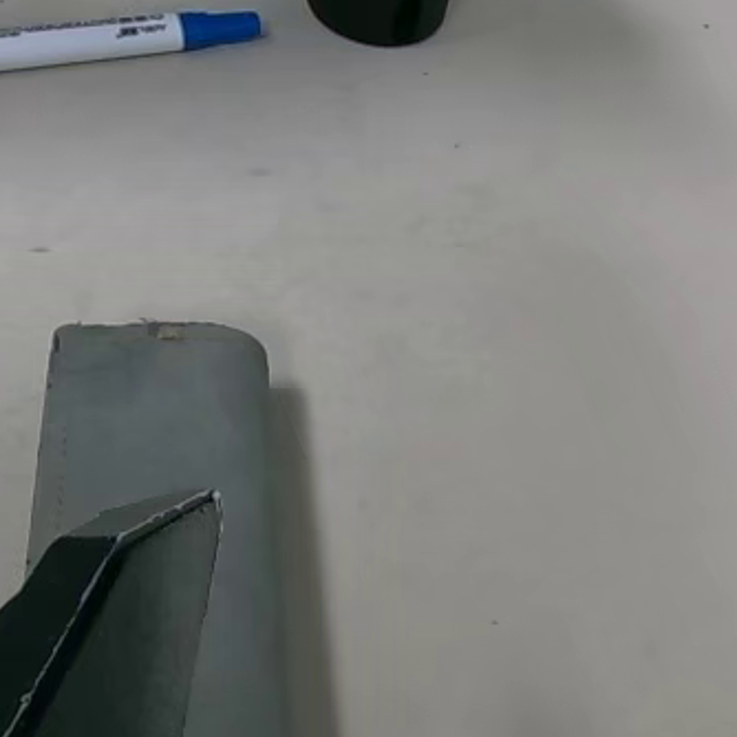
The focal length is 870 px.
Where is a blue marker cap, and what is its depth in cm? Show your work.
Pixel: (206, 27)
Endpoints: (184, 30), (261, 30)
Span in pixels = 261 - 184 = 77 px
Real span ≈ 2.8 cm
Depth = focal length * real span / span in pixels = 870 * 2.8 / 77 = 31.6 cm
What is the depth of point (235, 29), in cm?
31.7
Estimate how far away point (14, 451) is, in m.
0.219
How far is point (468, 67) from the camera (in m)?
0.336
